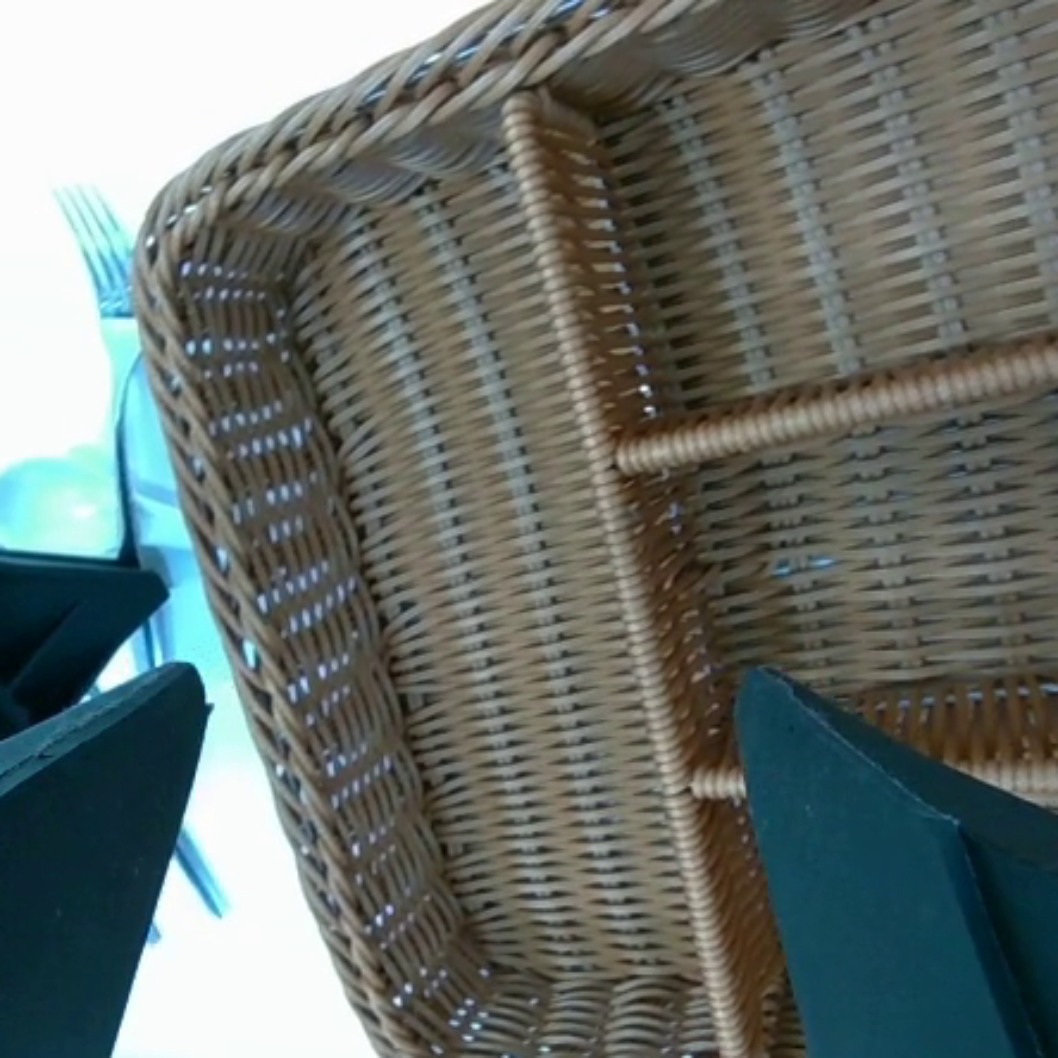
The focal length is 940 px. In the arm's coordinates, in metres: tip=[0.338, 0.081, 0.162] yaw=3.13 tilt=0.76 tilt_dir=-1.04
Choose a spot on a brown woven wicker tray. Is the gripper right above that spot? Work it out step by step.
Brown woven wicker tray: pixel (615, 356)
Where the gripper would land: (634, 570)
Offset right in the image ≈ -0.012 m
Offset up in the image ≈ 0.049 m
Image right, in the arm's axes = (cos(yaw), sin(yaw)) = (cos(3.13), sin(3.13)) = (-1.000, 0.012)
Image up, in the arm's axes = (-sin(yaw), cos(yaw)) = (-0.012, -1.000)
Move = offset right · image right + offset up · image up = -0.012 · (-1.000, 0.012) + 0.049 · (-0.012, -1.000) = (0.011, -0.049) m
Target = tip + move = (0.338, 0.081) + (0.011, -0.049) = (0.349, 0.032) m
Length of the move = √(0.011² + (-0.049)²) = 0.050 m
Lined up (within 0.02 m)? 0.050 ≥ 0.02, so no
